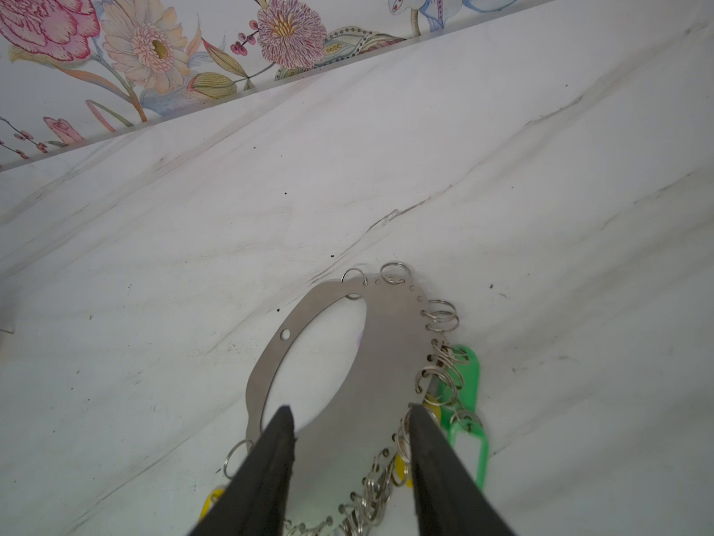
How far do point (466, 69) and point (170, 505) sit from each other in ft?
1.418

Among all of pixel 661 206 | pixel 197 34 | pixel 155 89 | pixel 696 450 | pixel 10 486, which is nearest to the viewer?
pixel 696 450

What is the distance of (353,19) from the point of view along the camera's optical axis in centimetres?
35.6

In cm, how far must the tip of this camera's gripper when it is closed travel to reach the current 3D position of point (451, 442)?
11.5

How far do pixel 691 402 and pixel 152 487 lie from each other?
0.341 m

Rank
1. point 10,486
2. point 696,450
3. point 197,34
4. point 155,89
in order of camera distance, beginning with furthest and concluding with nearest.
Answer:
point 155,89 > point 197,34 > point 10,486 > point 696,450

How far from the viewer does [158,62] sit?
39.9 cm

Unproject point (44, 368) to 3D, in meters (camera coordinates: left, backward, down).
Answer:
(0.320, -0.301, 0.096)

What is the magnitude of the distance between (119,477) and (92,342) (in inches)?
5.21

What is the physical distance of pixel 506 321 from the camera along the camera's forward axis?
0.665ft

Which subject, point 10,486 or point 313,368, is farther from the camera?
point 10,486

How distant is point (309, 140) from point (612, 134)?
10.58 inches

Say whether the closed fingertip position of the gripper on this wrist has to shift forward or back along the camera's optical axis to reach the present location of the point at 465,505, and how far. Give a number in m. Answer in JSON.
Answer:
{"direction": "back", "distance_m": 0.035}

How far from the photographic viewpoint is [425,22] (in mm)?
359

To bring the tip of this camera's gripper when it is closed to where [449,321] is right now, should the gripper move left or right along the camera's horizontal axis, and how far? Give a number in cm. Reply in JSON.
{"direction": "right", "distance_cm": 6.8}

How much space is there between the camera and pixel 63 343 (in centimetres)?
30.7

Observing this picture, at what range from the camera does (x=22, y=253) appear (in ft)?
1.302

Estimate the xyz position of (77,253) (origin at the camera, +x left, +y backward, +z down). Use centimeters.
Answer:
(35.0, -36.2, -1.6)

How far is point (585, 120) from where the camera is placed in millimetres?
242

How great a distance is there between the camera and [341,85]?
0.346m

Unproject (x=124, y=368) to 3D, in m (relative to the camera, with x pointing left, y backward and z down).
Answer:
(0.215, -0.273, 0.087)

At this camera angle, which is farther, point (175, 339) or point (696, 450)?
point (175, 339)

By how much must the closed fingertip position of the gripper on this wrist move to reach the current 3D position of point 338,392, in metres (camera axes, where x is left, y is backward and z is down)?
(0.009, -0.113, 0.034)

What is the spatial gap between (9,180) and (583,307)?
2.736ft

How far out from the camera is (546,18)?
297 millimetres

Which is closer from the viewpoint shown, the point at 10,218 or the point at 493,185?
the point at 493,185

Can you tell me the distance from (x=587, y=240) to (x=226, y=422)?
285 millimetres
